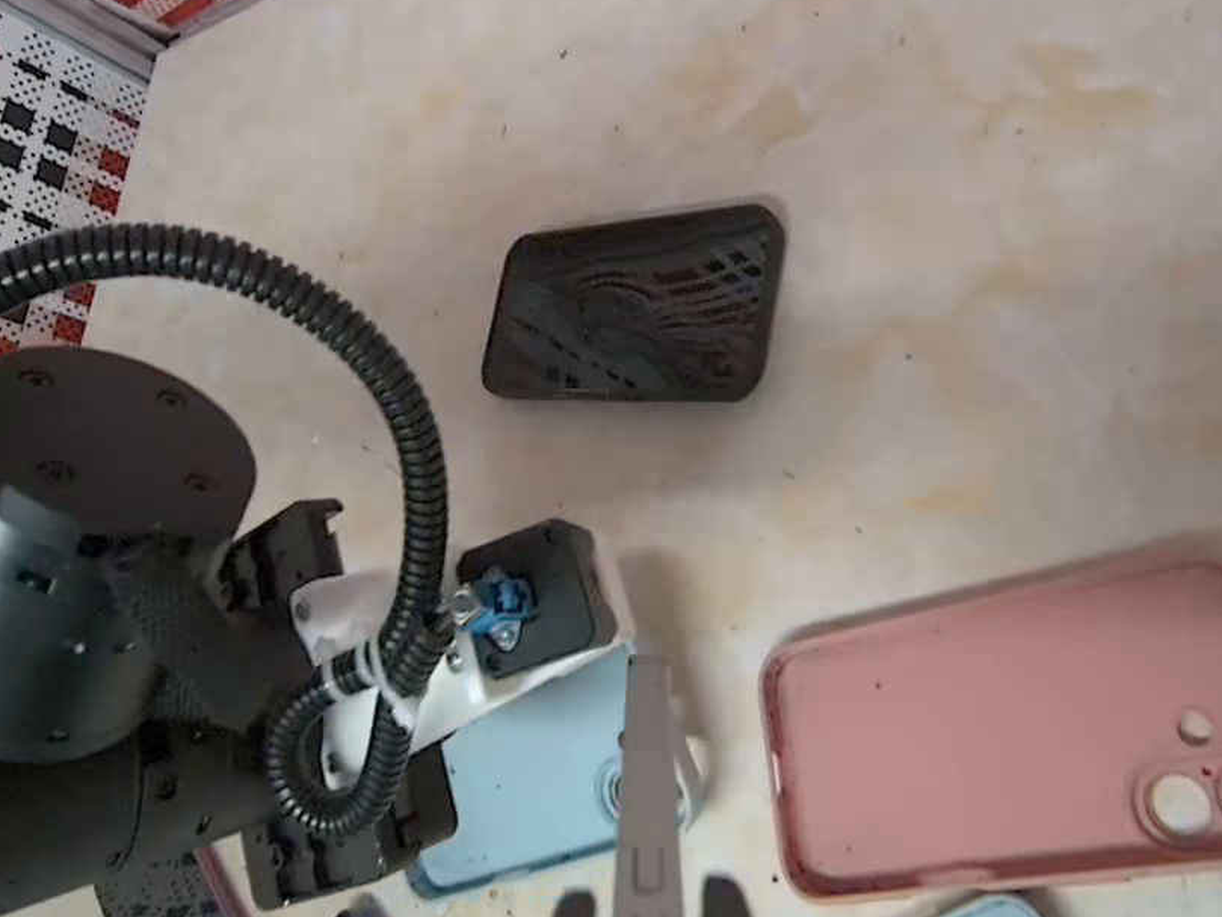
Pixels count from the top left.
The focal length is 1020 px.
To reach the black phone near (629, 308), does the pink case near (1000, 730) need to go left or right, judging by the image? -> left
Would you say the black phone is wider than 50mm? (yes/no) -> yes
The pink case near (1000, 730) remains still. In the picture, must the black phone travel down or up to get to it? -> down
